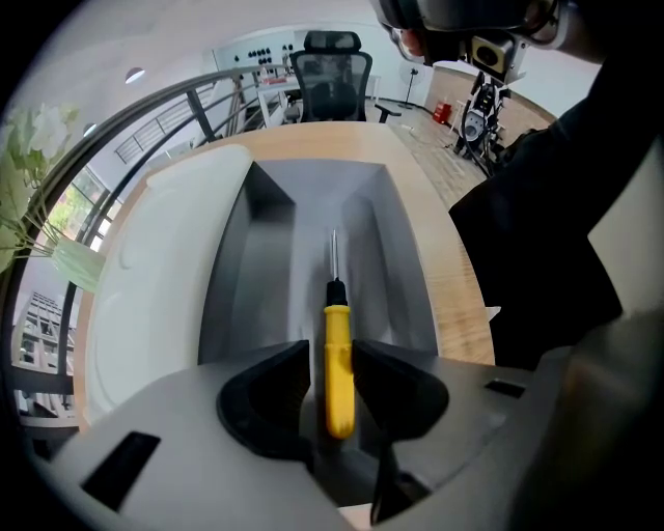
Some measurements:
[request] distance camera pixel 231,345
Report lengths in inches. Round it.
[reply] 4
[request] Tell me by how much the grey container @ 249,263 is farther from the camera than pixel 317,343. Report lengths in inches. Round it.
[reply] 1
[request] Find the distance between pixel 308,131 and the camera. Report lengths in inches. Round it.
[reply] 11
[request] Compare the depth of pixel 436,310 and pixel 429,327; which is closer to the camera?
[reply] pixel 429,327
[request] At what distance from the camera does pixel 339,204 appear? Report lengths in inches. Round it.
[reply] 7
